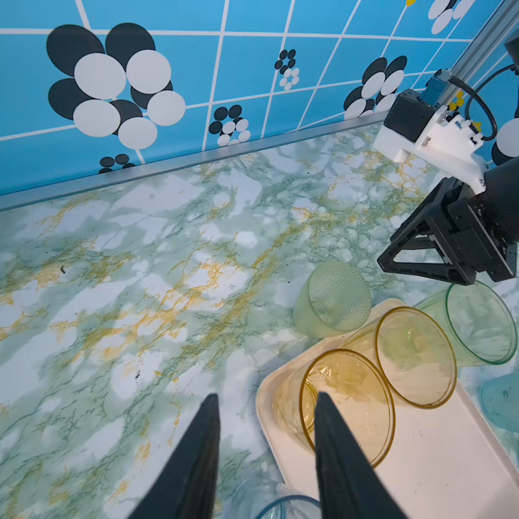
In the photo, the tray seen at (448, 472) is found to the right of the gripper.
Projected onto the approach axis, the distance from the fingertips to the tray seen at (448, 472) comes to 0.142m.
